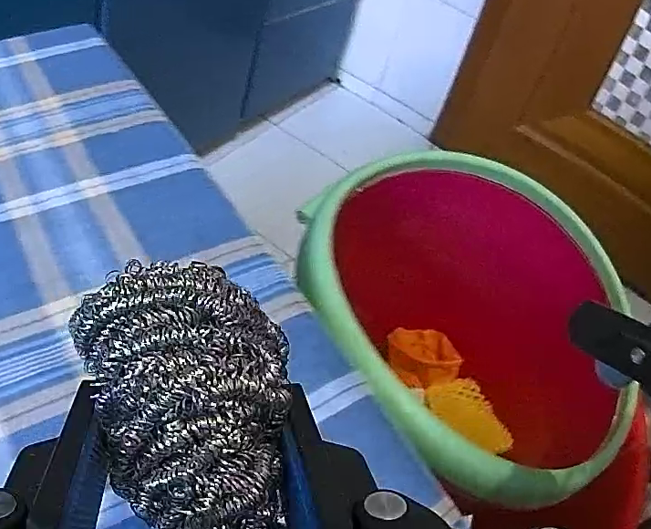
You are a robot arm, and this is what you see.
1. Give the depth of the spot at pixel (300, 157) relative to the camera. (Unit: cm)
121.0 cm
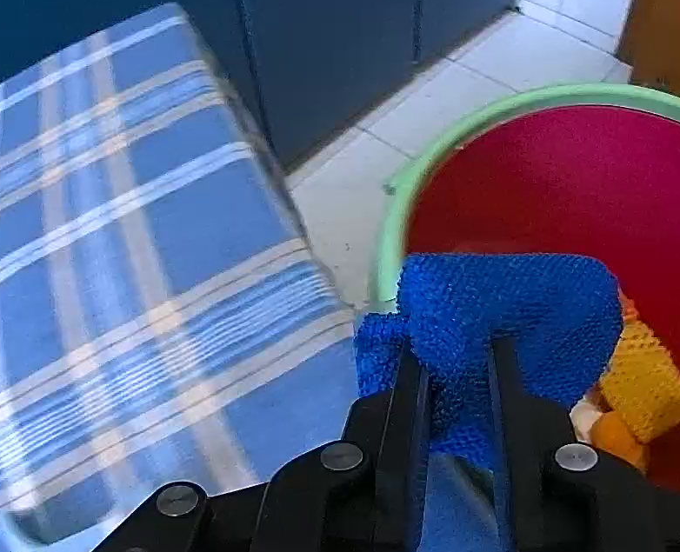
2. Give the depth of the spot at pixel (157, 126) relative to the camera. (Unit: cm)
26.6 cm
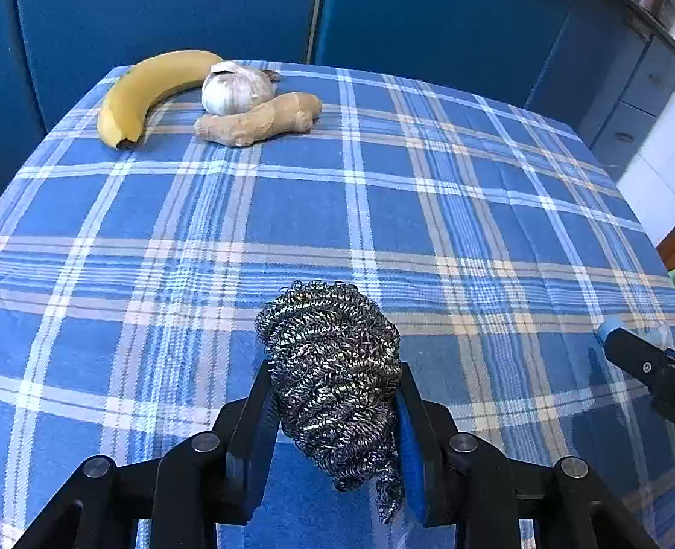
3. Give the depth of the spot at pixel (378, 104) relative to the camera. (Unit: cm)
29.6 cm
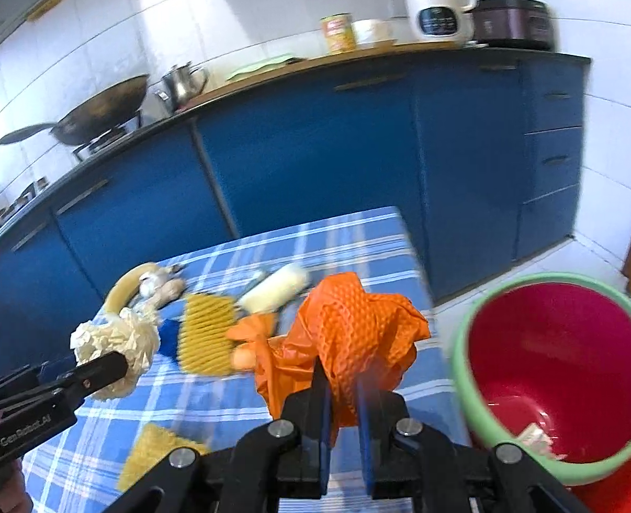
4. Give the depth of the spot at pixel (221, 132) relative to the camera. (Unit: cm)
58.6 cm
